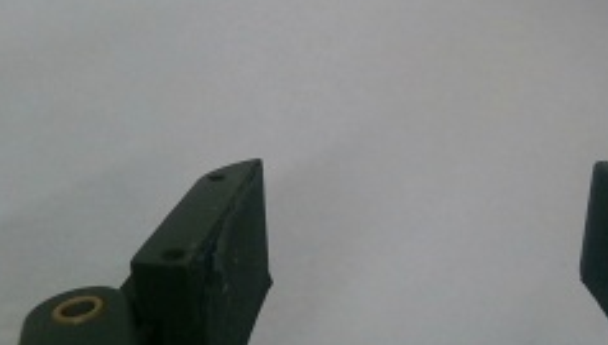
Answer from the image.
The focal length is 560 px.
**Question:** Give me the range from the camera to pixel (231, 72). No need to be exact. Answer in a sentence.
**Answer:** From the lens, pixel (231, 72) is about 0.19 meters away.

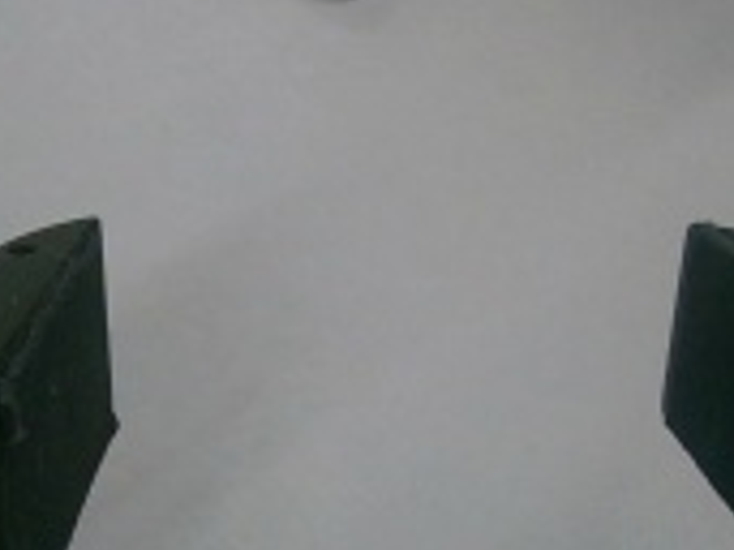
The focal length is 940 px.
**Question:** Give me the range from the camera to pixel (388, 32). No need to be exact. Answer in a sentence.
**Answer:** From the lens, pixel (388, 32) is about 0.23 meters away.

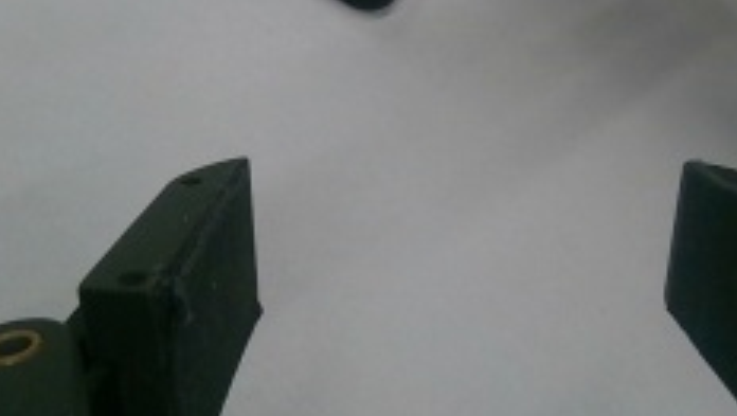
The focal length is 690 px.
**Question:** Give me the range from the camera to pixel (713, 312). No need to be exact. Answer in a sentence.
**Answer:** From the lens, pixel (713, 312) is about 0.10 meters away.

